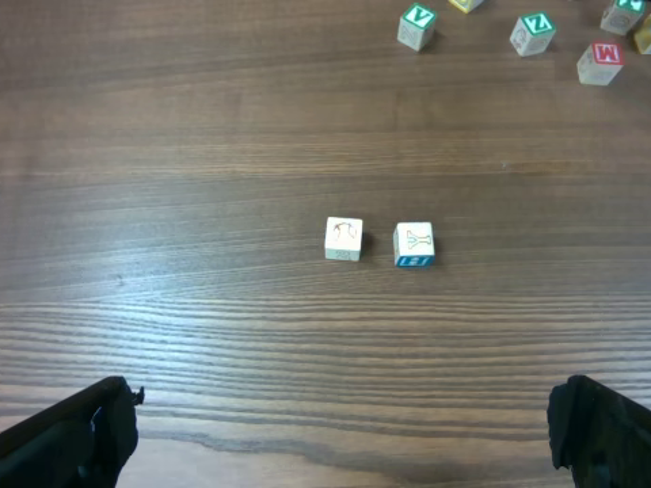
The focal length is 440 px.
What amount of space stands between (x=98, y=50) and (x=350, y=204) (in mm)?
333

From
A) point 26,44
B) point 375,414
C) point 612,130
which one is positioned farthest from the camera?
point 26,44

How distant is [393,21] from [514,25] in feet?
0.456

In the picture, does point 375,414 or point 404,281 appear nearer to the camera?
point 375,414

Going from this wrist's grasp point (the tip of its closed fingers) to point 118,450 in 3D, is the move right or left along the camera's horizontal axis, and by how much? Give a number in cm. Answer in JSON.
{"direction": "left", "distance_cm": 4.7}

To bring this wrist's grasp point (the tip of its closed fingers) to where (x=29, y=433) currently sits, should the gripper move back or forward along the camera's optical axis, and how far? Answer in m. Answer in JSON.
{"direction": "back", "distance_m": 0.025}

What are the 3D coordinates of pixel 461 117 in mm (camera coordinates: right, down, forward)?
(141, -131, 447)

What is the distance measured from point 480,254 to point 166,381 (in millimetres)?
294

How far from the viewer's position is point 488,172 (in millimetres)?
424

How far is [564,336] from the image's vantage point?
367 millimetres

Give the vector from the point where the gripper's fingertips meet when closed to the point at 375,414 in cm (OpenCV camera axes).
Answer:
(3.6, 10.4, 25.9)

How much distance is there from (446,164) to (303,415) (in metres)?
0.267

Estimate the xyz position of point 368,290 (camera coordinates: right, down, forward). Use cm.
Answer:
(3.8, 4.1, 38.8)

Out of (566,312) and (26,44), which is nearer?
(566,312)

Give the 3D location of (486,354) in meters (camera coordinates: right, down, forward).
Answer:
(0.137, 0.094, 0.366)

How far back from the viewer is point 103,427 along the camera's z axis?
8.6 centimetres

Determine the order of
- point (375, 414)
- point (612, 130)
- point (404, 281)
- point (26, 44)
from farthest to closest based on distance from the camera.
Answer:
1. point (26, 44)
2. point (612, 130)
3. point (404, 281)
4. point (375, 414)

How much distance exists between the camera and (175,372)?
371 millimetres

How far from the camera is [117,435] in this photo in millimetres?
91

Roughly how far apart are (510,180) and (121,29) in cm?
45.6

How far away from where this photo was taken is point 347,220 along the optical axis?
379 millimetres

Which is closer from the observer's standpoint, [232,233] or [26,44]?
[232,233]

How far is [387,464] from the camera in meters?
0.340

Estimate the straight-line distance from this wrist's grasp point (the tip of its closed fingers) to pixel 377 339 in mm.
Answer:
285

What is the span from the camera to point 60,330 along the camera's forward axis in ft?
1.273

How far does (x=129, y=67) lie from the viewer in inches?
19.06

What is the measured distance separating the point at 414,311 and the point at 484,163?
167 millimetres
